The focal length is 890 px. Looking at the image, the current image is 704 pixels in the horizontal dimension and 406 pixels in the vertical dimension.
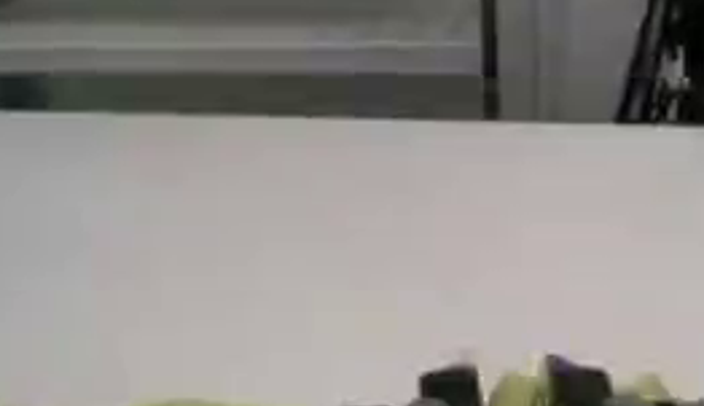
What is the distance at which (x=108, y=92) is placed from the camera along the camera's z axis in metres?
1.656

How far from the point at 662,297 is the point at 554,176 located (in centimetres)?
15.7

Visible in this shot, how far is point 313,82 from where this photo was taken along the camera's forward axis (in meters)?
1.515

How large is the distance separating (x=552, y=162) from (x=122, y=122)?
343mm

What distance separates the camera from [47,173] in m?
0.637

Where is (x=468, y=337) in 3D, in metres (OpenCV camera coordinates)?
(0.053, 0.059, 0.392)

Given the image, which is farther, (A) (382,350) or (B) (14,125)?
(B) (14,125)

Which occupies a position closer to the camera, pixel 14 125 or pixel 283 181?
pixel 283 181

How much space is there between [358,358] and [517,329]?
0.233 ft

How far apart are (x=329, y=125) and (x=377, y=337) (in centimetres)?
29.7

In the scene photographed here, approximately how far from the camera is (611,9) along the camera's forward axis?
150.1 centimetres

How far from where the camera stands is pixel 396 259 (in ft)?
1.538

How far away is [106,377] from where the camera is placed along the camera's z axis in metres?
0.397

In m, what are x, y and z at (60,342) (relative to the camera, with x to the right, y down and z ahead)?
(-0.129, 0.063, 0.429)

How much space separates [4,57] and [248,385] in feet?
3.395

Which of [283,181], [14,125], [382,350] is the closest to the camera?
[382,350]

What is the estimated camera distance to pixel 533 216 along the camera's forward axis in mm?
497

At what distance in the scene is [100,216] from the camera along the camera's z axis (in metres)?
0.559

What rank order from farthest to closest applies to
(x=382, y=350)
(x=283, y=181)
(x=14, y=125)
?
(x=14, y=125) → (x=283, y=181) → (x=382, y=350)

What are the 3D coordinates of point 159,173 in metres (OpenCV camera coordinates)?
(-0.124, -0.020, 0.617)

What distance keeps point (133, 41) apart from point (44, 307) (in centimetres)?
84.9

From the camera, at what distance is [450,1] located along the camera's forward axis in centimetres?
130.1
